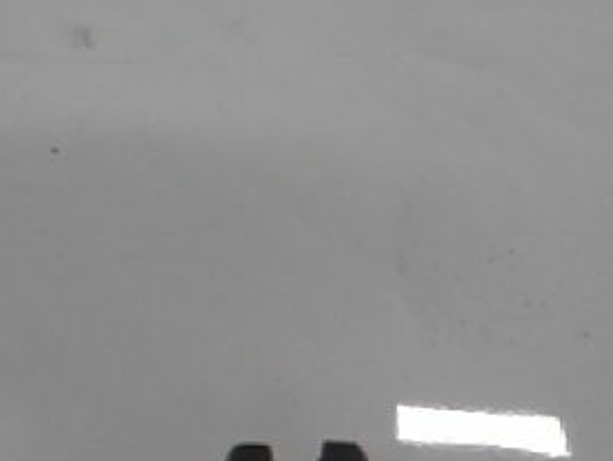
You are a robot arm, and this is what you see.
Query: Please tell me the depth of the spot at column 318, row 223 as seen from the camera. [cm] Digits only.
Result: 16.3
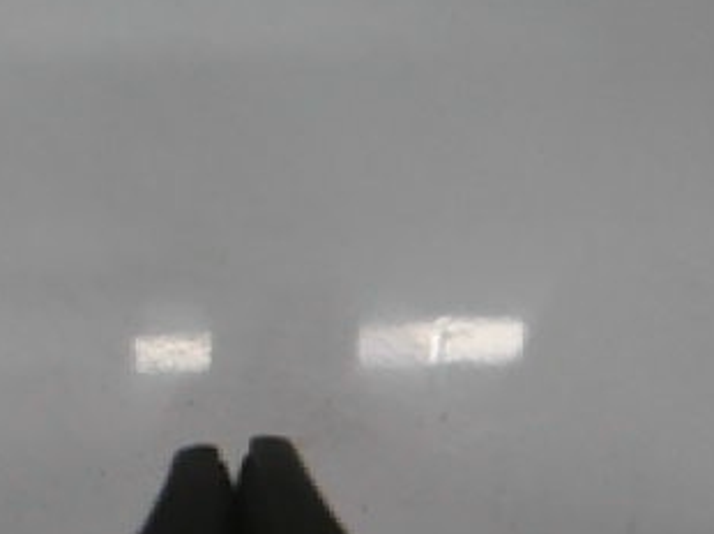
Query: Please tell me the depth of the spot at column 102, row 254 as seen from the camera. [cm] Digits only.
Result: 19.3
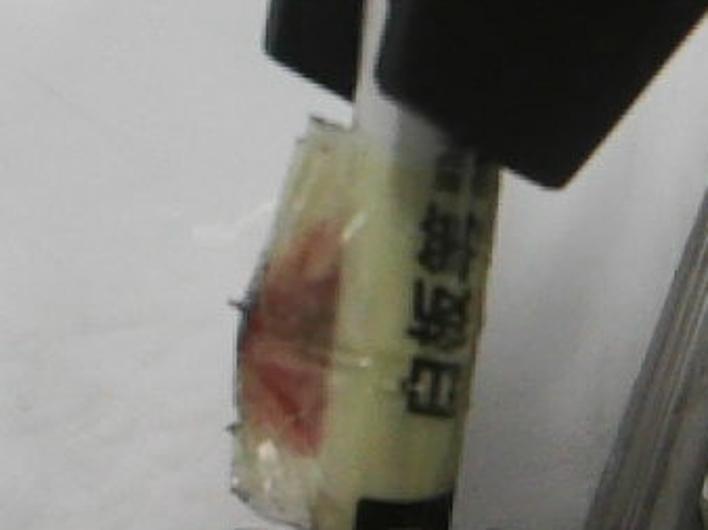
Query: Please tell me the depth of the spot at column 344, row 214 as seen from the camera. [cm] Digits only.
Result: 10.6
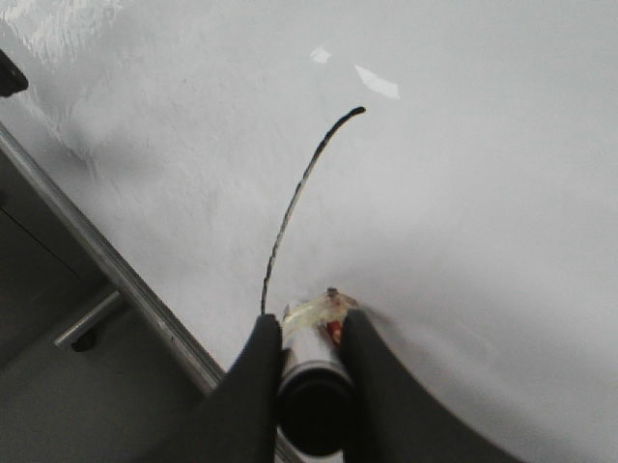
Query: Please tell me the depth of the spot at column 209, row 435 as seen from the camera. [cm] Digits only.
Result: 6.6
